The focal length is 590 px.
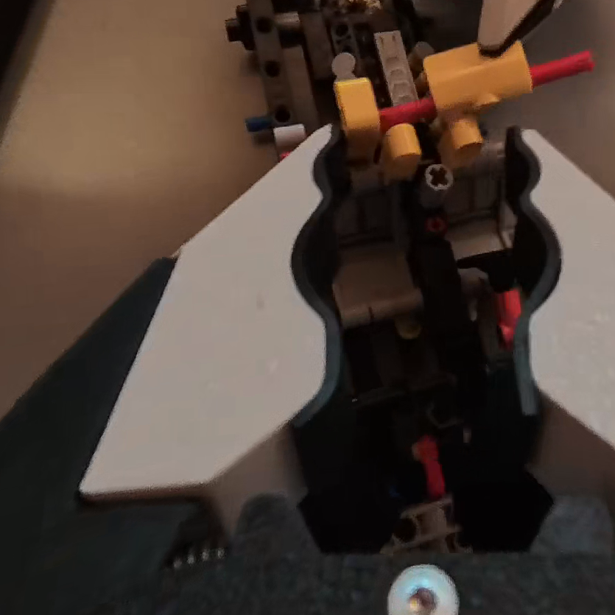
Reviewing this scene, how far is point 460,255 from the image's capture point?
156 mm

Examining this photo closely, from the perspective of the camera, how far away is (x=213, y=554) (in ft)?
0.248

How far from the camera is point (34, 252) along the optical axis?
0.205 metres

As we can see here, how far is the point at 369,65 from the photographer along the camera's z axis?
155 mm

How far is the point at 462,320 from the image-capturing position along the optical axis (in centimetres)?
14.5

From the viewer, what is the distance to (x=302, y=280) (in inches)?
3.64

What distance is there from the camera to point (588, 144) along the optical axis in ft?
0.659

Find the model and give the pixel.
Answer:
(400,269)

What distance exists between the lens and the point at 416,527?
0.523ft

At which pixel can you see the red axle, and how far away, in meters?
[564, 68], 0.126 meters
